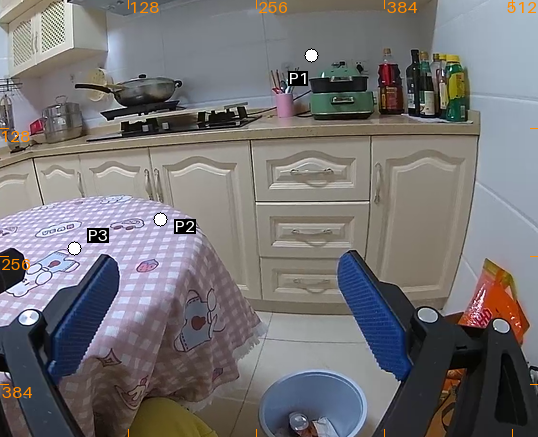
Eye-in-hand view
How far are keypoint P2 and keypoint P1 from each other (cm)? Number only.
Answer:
120.1
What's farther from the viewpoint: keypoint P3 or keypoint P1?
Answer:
keypoint P1
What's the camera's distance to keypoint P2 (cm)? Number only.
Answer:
48.5
